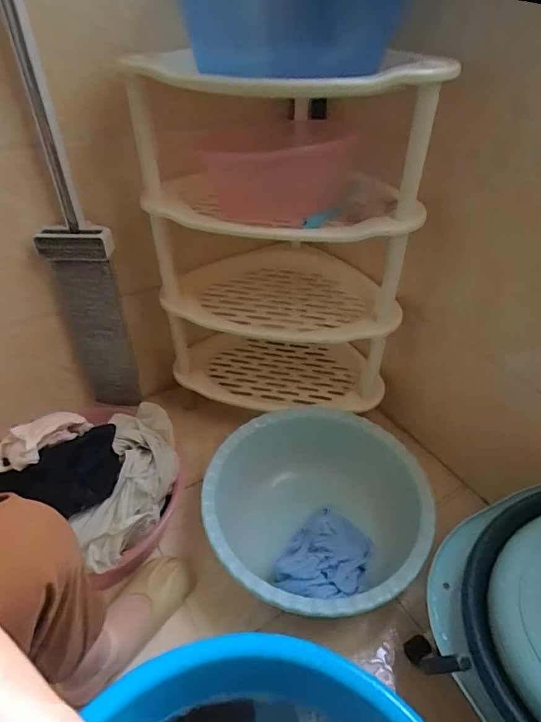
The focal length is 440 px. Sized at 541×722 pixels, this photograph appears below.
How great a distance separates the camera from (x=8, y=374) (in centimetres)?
83.3

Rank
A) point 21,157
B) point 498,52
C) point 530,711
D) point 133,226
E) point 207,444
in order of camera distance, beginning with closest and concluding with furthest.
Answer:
point 530,711, point 498,52, point 21,157, point 133,226, point 207,444

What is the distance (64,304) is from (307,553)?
2.004ft

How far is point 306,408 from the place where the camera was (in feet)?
3.011

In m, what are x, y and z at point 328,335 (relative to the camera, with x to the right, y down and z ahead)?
(0.105, -0.046, 0.795)

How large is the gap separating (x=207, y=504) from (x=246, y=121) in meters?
0.656

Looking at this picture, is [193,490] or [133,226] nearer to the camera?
[133,226]

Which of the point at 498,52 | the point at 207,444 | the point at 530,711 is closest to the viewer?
the point at 530,711

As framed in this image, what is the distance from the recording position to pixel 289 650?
51.9 centimetres

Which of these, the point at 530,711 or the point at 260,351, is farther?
the point at 260,351

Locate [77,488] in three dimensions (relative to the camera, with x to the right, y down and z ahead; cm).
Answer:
(-27.8, 18.4, 63.6)

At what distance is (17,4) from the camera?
570 mm

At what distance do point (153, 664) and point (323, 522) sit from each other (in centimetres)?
33.5

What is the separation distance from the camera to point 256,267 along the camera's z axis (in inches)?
38.72

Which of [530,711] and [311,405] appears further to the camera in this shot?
[311,405]

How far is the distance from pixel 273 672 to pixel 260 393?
54.8 centimetres

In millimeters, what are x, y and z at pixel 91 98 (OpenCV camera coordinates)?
(-267, -392, 659)

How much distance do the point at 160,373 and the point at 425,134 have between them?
2.424ft

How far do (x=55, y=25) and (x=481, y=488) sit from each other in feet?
3.291

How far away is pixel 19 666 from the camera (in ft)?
0.816

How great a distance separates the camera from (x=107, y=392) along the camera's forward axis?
94.8 centimetres

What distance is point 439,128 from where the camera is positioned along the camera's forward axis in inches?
24.27

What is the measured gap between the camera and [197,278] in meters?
0.953
